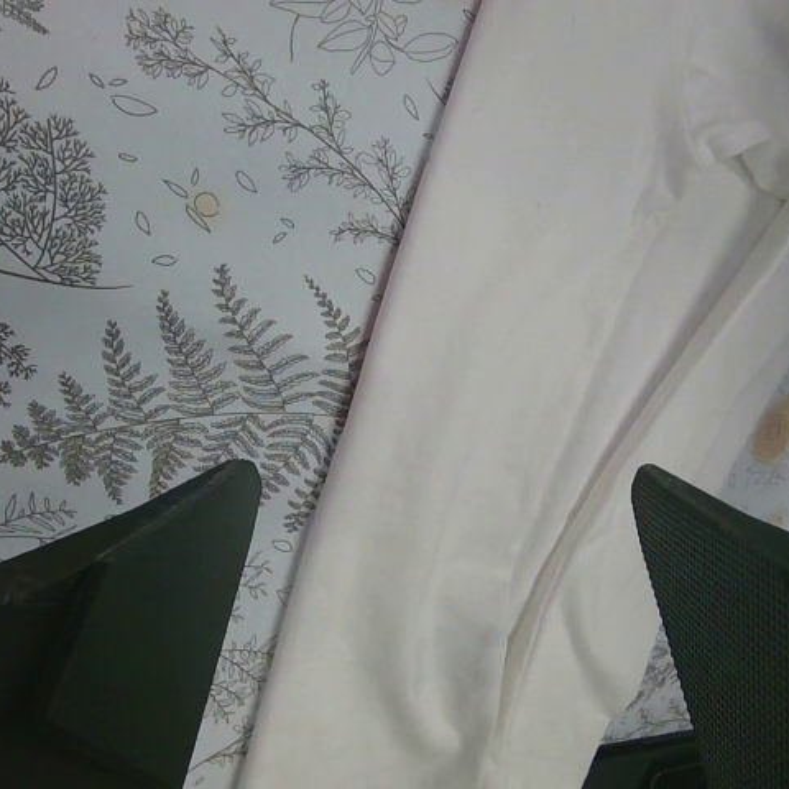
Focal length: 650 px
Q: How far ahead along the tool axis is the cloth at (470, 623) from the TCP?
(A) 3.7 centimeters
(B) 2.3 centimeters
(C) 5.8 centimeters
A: A
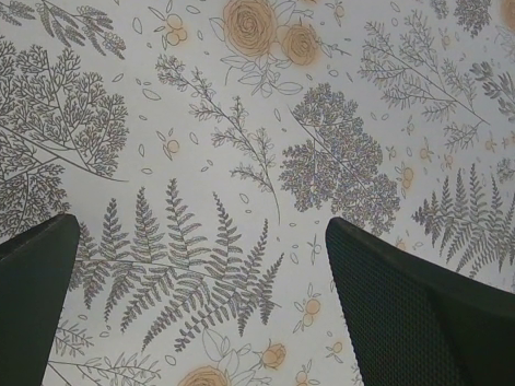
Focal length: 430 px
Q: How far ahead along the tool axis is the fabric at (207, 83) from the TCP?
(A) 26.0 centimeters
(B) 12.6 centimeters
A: B
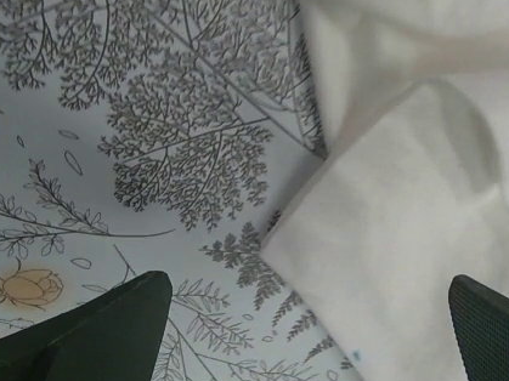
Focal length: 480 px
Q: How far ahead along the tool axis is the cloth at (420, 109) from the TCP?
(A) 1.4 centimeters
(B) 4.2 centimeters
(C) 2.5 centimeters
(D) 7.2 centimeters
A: D
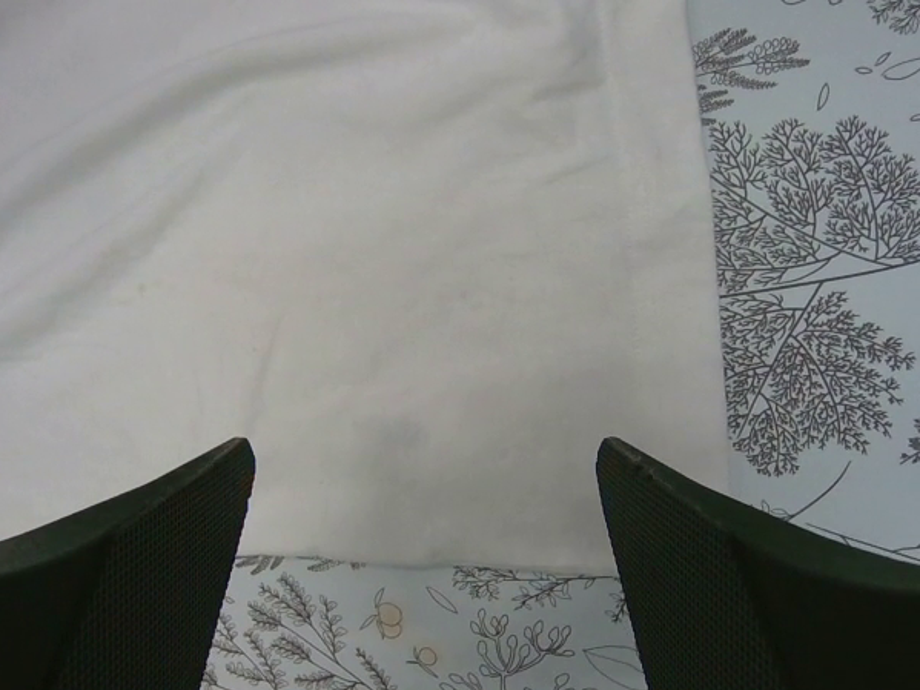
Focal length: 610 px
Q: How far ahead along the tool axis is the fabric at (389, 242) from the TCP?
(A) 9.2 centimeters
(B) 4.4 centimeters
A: A
